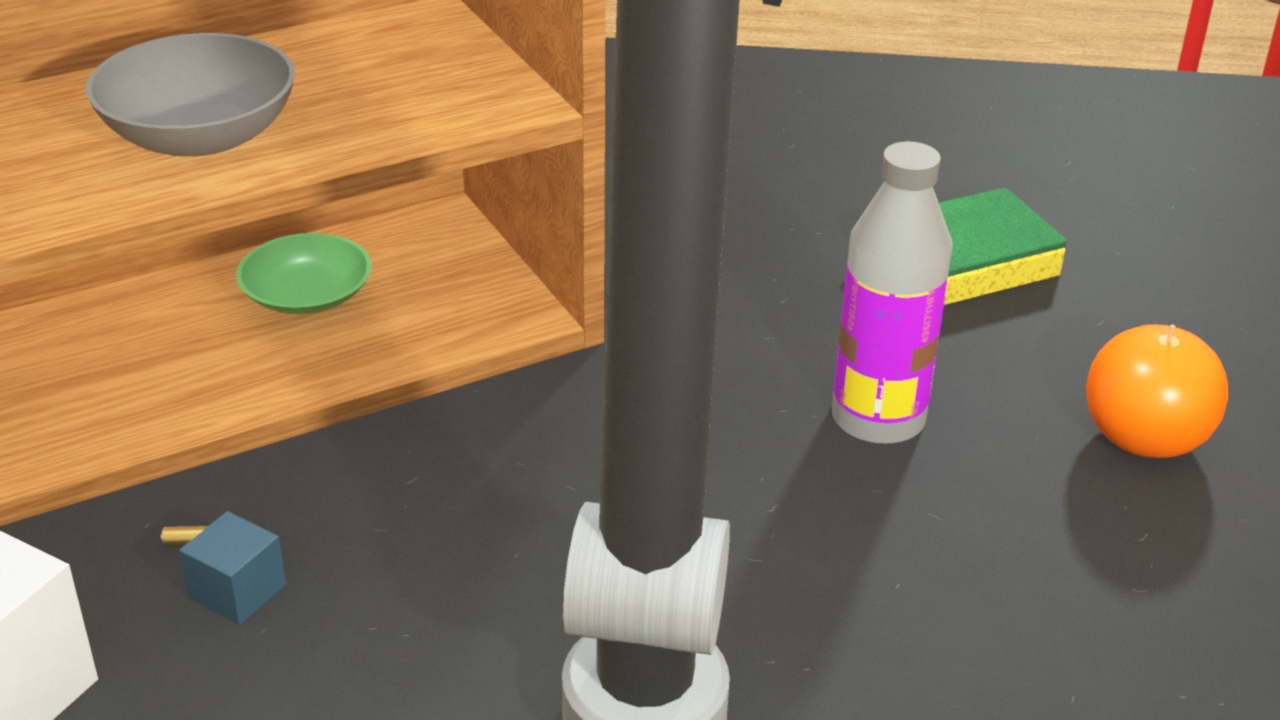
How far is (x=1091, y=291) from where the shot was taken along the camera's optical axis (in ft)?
3.69

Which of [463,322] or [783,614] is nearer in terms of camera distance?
[783,614]

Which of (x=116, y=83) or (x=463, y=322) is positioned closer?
(x=116, y=83)

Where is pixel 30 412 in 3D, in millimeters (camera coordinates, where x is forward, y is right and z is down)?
(984, -352, 30)

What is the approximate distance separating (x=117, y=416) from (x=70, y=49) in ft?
0.71

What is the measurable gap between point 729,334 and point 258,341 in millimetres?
293

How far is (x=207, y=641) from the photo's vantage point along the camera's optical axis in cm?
86.1

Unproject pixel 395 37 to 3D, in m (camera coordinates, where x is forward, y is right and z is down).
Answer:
(1.045, -0.150, -0.198)

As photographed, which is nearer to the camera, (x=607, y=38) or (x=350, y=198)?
(x=350, y=198)

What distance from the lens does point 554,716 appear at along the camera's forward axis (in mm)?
825

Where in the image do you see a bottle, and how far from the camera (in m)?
[893, 302], 0.936 m

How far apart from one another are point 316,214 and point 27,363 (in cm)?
21.5

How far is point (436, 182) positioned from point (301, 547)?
1.115 feet

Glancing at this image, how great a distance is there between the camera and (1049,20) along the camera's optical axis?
127.39 inches

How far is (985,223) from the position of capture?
1137 millimetres

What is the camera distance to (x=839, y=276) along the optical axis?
113.4cm

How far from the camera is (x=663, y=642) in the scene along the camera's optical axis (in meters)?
0.75

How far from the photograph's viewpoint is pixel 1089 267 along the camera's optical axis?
114.8 centimetres
